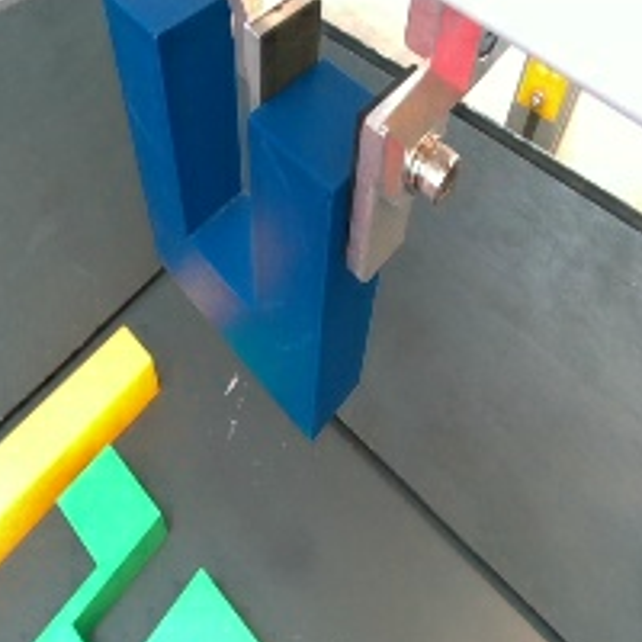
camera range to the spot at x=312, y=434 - 8.0 inches
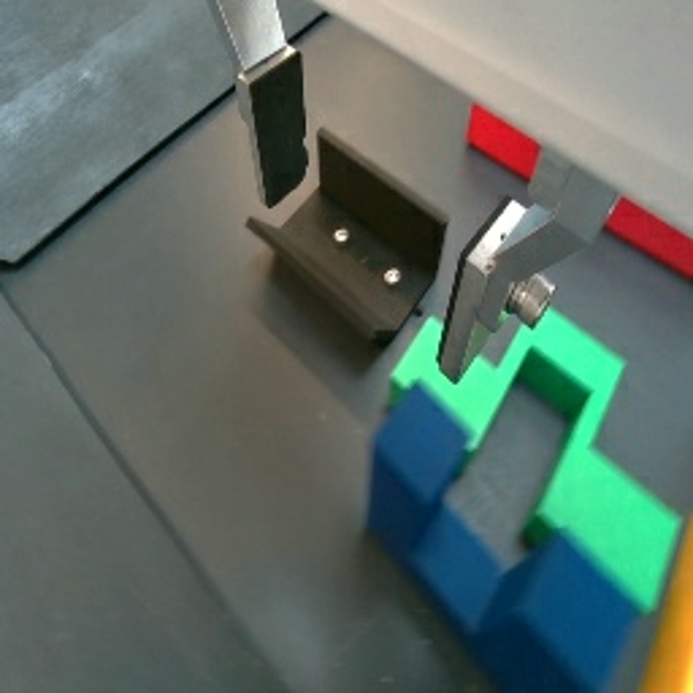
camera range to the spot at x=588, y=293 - 12.8 inches
